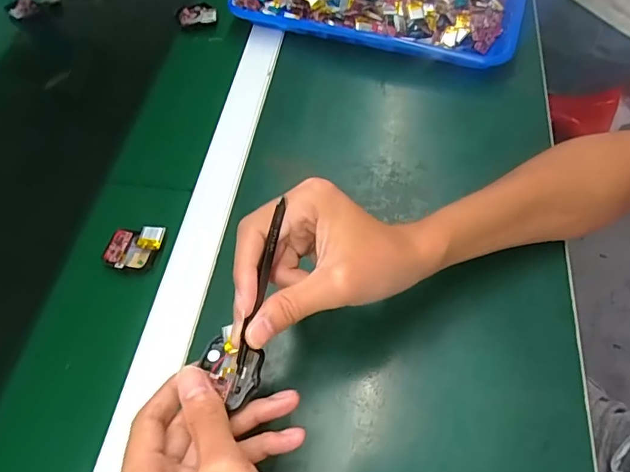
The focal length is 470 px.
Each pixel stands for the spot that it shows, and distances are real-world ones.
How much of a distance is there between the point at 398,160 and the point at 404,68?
0.482 feet

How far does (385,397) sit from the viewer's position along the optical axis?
347 millimetres

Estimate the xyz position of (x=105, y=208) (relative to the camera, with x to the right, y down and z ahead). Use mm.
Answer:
(-187, -25, 439)

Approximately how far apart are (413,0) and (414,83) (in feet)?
0.333

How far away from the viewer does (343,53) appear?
0.558 m

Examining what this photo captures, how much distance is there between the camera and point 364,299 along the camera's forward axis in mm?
285

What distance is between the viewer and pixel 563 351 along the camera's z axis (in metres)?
0.352

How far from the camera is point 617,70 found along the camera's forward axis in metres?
0.834

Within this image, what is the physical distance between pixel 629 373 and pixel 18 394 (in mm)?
1097

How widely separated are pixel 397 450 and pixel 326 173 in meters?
0.250

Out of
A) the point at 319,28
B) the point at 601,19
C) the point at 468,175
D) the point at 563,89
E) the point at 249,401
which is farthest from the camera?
the point at 563,89

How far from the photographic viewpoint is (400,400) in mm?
346

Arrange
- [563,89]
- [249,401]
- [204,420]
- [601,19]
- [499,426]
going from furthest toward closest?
[563,89] → [601,19] → [499,426] → [249,401] → [204,420]

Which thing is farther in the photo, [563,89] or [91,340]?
[563,89]

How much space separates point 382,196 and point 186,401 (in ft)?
0.821

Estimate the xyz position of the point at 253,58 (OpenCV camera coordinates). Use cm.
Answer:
(-7.1, -21.2, 56.5)

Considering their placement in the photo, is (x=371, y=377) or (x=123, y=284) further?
(x=123, y=284)

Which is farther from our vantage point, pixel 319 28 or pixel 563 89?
pixel 563 89

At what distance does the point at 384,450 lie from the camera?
0.329m

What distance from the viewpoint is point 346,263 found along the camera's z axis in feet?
0.912

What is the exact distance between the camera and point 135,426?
26.4 centimetres

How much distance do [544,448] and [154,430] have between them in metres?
0.251

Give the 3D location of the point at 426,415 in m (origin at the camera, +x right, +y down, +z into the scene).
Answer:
(0.080, 0.128, 0.338)
